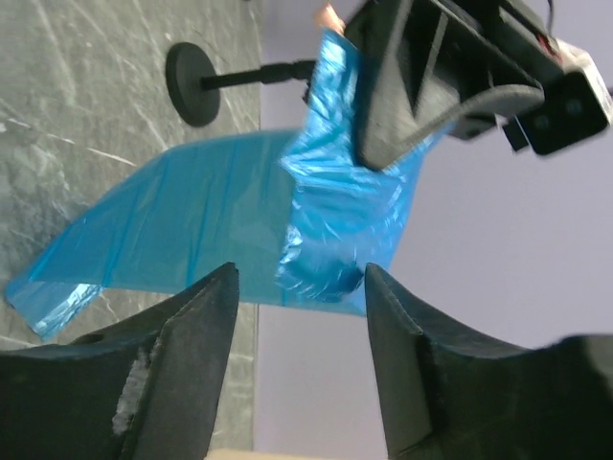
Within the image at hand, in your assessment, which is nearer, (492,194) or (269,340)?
(492,194)

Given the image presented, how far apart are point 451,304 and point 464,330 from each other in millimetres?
584

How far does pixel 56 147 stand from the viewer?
1.072 ft

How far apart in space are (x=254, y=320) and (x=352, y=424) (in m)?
0.250

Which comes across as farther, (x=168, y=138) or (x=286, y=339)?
(x=286, y=339)

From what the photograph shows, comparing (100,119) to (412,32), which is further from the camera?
(100,119)

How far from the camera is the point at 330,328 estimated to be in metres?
0.690

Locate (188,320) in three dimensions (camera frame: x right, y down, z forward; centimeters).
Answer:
(-3.2, 2.3, 9.5)

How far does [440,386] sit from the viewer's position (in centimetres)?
6.2

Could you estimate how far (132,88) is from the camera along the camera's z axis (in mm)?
416

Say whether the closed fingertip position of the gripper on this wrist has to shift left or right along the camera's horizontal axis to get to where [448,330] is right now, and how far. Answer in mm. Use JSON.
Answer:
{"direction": "right", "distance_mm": 36}

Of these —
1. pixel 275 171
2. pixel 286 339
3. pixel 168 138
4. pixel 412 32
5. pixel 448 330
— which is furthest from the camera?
pixel 286 339

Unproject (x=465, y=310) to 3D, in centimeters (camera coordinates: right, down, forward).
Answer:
(25.0, 13.7, 61.8)

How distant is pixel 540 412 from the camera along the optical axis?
0.132 ft

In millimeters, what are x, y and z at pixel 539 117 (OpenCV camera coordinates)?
(138, -67, 227)

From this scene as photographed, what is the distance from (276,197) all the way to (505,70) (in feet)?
0.430

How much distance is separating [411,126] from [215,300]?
105mm

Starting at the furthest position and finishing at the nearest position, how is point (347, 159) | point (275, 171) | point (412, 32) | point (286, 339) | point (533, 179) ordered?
point (286, 339) → point (533, 179) → point (275, 171) → point (412, 32) → point (347, 159)

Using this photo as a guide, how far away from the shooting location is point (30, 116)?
1.004 ft

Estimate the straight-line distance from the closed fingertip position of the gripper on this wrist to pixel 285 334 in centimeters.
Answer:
60.0

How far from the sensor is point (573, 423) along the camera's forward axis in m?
0.035

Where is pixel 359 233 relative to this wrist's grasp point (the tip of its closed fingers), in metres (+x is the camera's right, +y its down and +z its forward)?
(0.024, -0.016, 0.003)

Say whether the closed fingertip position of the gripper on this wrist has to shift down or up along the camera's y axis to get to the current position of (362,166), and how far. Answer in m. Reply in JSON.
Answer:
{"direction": "up", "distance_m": 0.042}

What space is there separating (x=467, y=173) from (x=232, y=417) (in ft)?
1.841

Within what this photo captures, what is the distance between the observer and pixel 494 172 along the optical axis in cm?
62.9

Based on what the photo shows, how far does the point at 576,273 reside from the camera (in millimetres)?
576

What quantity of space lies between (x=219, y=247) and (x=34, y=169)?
0.715 ft
